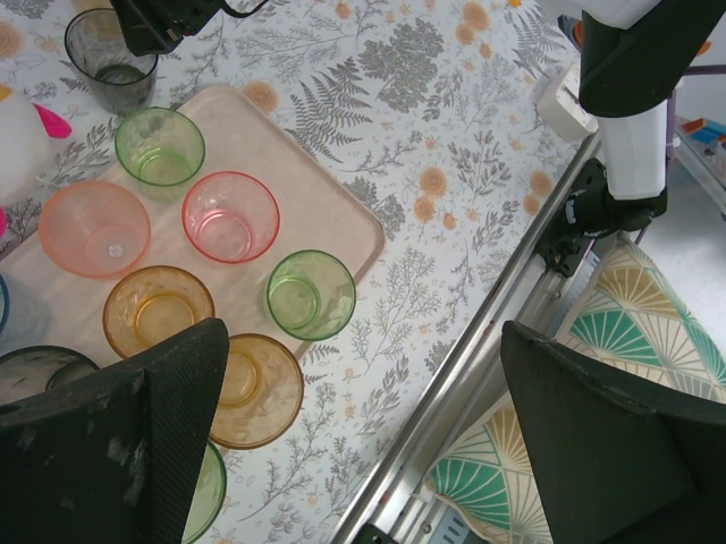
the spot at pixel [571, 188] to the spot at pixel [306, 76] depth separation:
4.5 inches.
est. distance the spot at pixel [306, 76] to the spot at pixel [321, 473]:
18.0 inches.
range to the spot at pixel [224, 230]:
18.6 inches.
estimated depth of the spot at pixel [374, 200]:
21.4 inches.
